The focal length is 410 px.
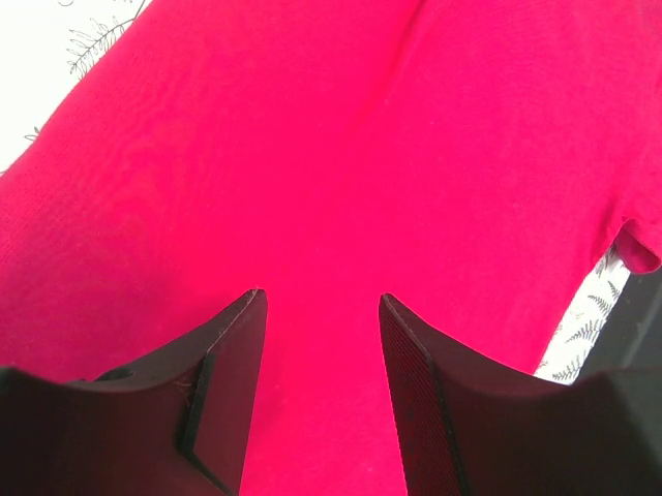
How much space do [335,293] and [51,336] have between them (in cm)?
13.7

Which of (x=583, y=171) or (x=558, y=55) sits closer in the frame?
(x=558, y=55)

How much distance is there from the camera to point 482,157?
0.864ft

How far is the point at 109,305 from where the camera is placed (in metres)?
0.179

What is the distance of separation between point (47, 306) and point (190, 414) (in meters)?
0.137

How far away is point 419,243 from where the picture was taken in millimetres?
250

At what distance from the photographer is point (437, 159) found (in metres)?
0.248

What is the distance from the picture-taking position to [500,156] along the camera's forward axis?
270 millimetres

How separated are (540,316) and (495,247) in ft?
0.244

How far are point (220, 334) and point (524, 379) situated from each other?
67mm

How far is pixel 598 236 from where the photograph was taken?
31.5 cm

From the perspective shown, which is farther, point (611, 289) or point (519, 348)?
point (611, 289)

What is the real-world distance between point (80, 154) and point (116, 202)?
0.077 feet

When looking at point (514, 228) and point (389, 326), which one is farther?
point (514, 228)

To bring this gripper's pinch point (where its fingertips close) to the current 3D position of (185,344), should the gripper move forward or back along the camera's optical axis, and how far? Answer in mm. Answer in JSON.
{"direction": "back", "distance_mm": 57}

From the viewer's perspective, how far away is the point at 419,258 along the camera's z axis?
0.825 ft

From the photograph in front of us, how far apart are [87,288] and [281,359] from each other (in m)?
0.101

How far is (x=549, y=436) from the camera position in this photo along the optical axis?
0.139ft

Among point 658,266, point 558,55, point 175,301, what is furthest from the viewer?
point 658,266

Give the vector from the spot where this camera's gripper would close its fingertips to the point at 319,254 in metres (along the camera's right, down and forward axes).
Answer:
(-0.001, -0.016, 0.073)

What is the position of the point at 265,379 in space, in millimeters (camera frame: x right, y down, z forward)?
(-31, 69, 217)

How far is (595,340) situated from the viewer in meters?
0.341

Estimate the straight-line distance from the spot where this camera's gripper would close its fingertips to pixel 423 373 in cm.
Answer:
7.2

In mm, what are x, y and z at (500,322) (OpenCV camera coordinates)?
(126, 51, 288)

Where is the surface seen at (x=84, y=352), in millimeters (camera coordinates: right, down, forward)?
(-105, 45, 178)

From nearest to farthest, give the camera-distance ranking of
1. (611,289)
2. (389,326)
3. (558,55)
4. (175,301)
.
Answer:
(389,326)
(175,301)
(558,55)
(611,289)

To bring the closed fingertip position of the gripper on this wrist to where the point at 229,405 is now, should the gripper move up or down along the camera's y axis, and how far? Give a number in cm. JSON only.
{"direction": "down", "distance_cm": 1.9}
